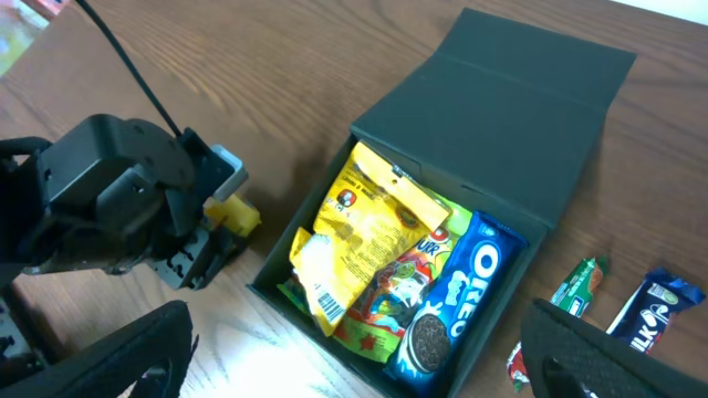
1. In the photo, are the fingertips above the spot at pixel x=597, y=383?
yes
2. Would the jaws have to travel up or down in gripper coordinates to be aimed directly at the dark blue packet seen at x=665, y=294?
down
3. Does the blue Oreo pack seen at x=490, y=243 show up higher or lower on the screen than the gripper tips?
higher
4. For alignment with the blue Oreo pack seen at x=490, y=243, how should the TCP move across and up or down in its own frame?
right 12.4 cm and down 10.0 cm
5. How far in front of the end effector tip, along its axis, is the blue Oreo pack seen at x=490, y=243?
about 20.4 cm
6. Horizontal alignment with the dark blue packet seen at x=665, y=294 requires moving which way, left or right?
right
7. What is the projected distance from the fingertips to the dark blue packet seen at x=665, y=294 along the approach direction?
about 16.2 cm
